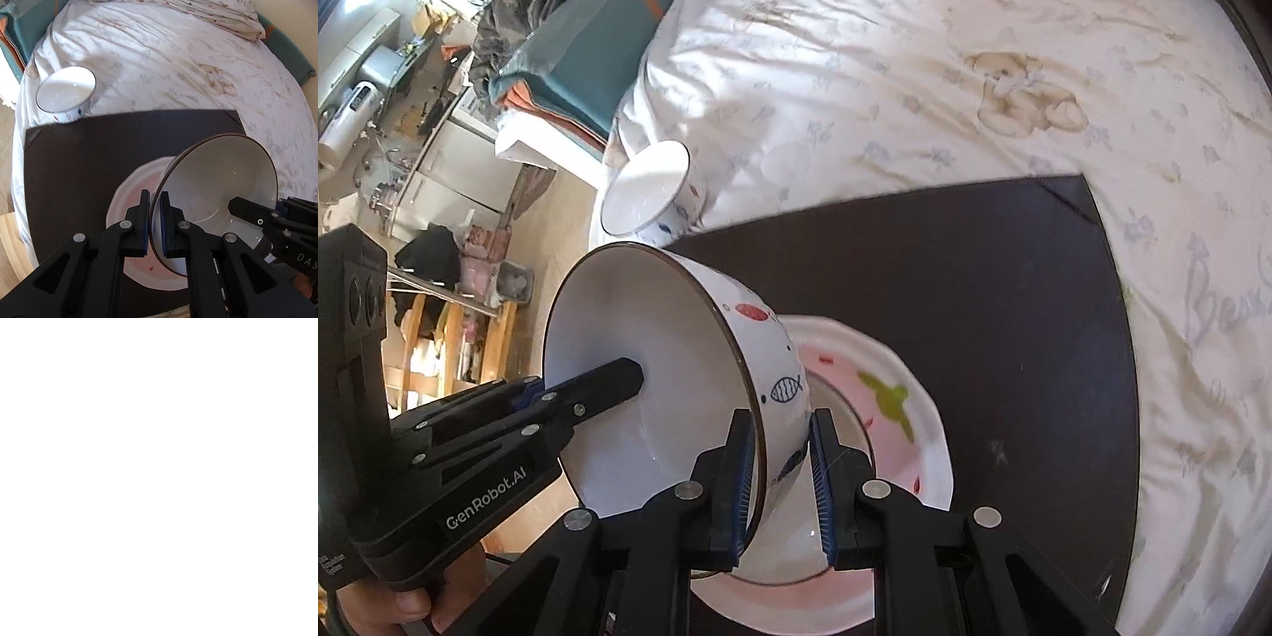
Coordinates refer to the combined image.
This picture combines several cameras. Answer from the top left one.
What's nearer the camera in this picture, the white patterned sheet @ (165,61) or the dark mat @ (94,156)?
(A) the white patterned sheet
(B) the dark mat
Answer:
B
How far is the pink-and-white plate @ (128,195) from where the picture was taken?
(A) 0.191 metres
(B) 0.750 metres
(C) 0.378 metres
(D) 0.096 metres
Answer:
A
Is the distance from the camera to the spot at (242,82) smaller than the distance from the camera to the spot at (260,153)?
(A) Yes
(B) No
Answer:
B
